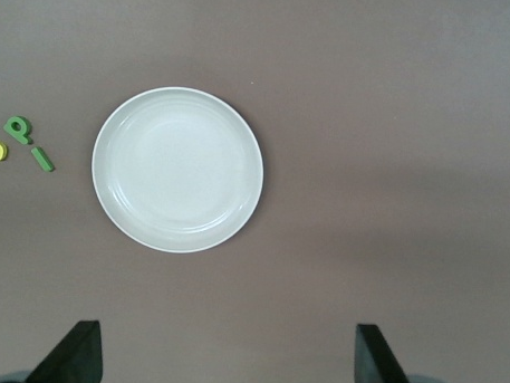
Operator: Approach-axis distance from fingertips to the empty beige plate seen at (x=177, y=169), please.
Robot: 37 centimeters.
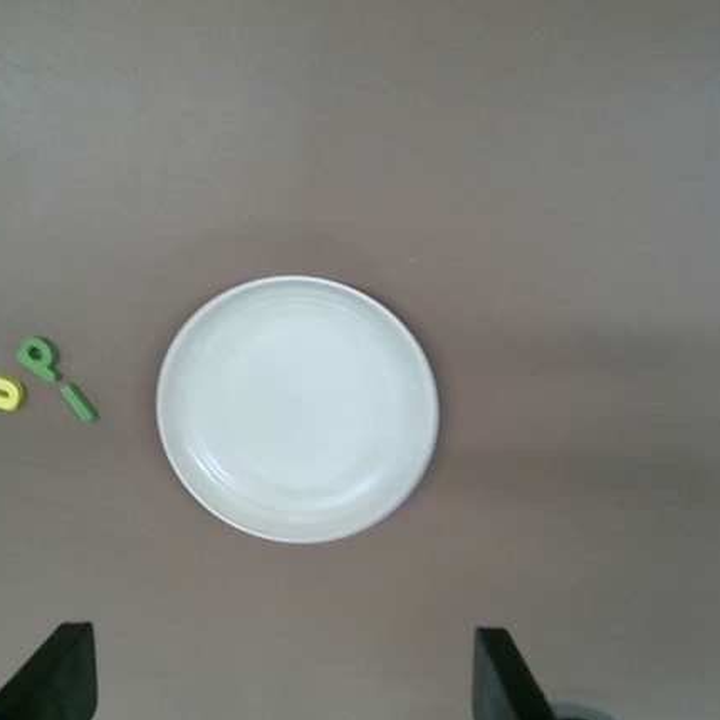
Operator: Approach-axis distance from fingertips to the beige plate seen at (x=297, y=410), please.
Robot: 32 centimeters.
